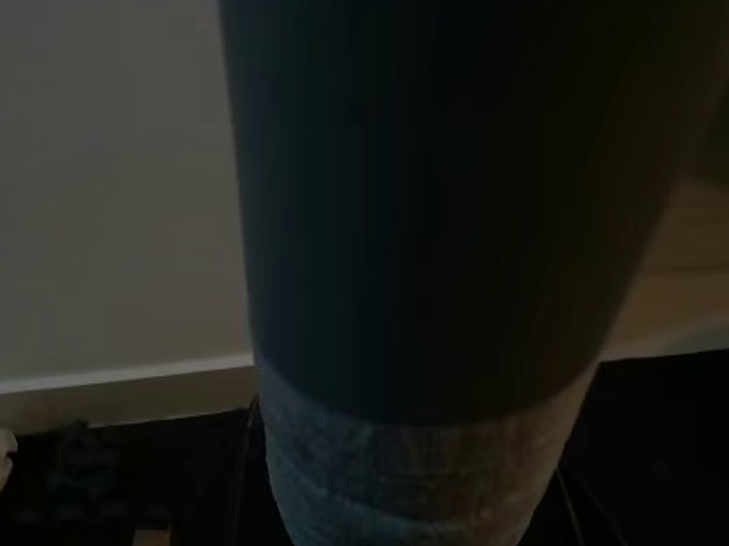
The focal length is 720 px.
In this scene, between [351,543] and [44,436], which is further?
[44,436]

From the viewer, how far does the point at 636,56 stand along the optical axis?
0.043m

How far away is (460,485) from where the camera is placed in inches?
2.21

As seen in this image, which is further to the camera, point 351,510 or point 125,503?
point 125,503

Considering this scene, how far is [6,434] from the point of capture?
810 mm

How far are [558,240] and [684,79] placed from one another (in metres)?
0.012

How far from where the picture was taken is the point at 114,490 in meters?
0.773

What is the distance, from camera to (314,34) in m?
0.044

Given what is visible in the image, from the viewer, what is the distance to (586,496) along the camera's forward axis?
0.072 meters

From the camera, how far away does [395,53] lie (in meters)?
0.043

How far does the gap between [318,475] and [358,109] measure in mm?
29

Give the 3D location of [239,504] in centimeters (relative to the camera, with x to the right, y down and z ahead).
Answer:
(-1.2, 2.2, 6.6)

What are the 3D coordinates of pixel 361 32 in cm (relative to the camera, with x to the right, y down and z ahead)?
(0.0, -1.4, 4.3)

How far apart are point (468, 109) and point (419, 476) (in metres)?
0.029

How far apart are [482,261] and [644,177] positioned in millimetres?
12

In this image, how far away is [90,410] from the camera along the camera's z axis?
2.733 feet

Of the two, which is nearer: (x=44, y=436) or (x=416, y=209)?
(x=416, y=209)

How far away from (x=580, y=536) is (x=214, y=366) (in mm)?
781

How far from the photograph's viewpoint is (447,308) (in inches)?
2.04

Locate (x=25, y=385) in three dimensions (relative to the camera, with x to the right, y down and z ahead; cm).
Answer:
(-39.0, 13.0, 79.4)
